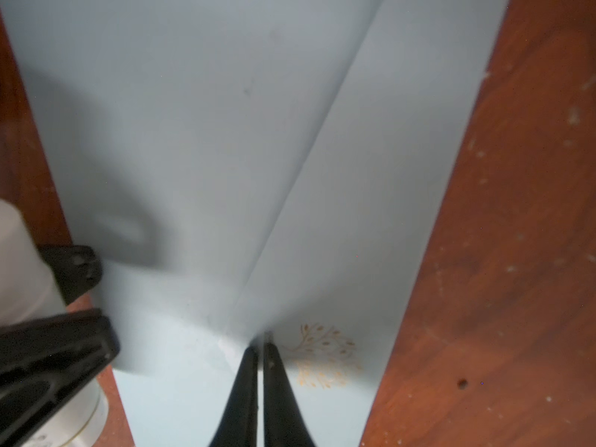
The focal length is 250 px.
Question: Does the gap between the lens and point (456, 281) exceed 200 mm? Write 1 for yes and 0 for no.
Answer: 0

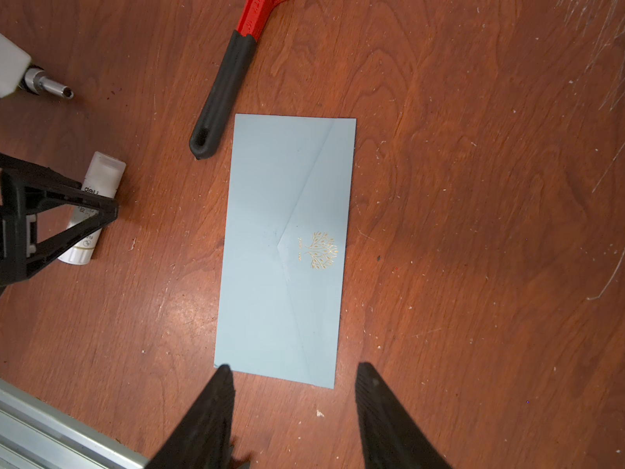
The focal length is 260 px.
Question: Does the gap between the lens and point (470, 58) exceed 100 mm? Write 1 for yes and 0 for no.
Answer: 1

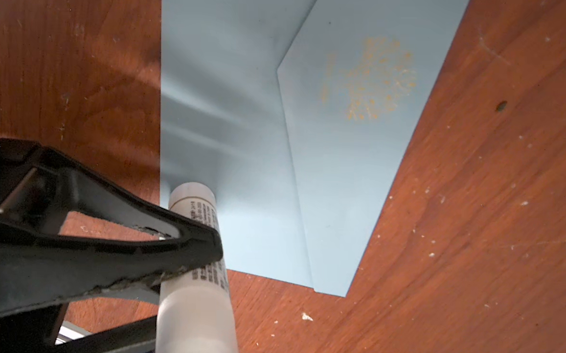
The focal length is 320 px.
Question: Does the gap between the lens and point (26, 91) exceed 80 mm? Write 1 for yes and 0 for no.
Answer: 1

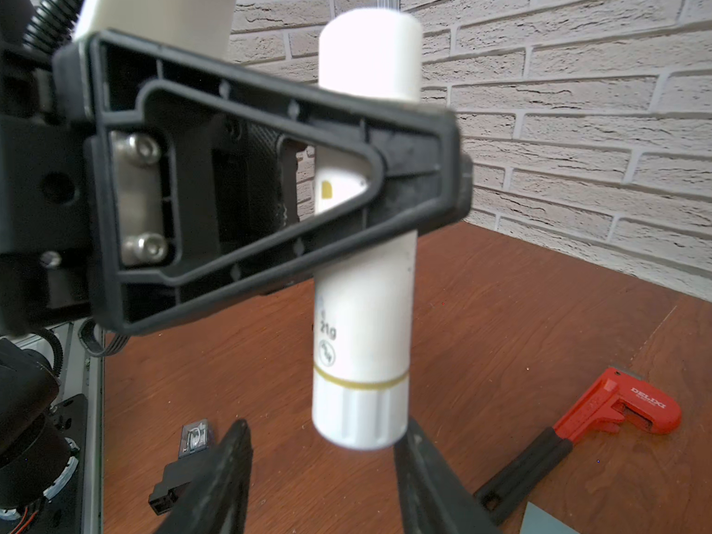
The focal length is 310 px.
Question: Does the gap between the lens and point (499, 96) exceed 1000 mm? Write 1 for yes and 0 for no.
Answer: 0

